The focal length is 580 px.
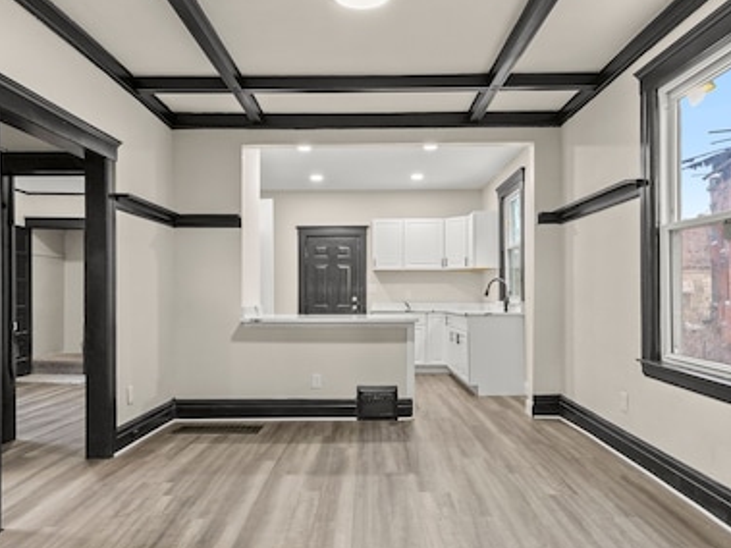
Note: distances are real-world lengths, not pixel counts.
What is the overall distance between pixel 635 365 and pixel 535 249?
151 centimetres

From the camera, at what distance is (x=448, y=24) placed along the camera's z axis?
328 cm

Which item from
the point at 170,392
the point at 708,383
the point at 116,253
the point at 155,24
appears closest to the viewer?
the point at 708,383

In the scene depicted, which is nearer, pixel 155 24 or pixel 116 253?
pixel 155 24

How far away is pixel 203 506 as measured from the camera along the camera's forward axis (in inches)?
114

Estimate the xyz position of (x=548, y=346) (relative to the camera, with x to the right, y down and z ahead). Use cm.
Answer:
(152, 60, 481)

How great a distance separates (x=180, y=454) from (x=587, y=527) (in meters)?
2.57

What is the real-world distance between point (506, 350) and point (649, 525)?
11.3ft

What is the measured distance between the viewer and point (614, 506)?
9.31 feet

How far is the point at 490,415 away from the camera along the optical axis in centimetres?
496

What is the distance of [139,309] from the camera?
4.21 metres

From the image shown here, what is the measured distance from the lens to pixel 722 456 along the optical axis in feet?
8.63

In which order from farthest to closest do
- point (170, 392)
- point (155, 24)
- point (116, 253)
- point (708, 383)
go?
point (170, 392) → point (116, 253) → point (155, 24) → point (708, 383)

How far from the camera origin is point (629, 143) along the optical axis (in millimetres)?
3636

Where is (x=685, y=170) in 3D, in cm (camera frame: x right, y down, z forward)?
(174, -56, 318)

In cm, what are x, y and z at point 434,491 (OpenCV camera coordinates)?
(38, 117, 310)

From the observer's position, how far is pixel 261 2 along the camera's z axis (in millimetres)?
3054

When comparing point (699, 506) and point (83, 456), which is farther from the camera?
point (83, 456)

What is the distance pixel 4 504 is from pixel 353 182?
19.1 ft

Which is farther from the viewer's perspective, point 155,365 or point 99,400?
point 155,365

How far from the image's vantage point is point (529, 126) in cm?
486

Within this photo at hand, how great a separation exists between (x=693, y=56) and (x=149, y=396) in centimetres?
409

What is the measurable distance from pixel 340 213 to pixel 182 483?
580cm
